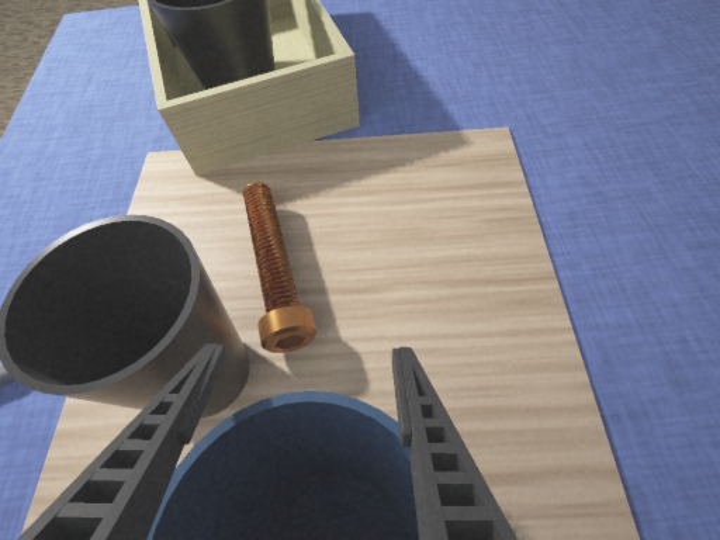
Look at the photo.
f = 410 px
(1) Does the hand's line of travel pass the cup at 117,317 at a distance of 4 cm or less? Return JSON.
Solution: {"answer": false}
(2) Estimate the camera's range to the cup at 117,317. (in centimeters) Return JSON.
Solution: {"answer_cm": 20}
(3) Operator check: the cup at 220,37 left or right of TCP? Return JSON.
Solution: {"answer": "left"}
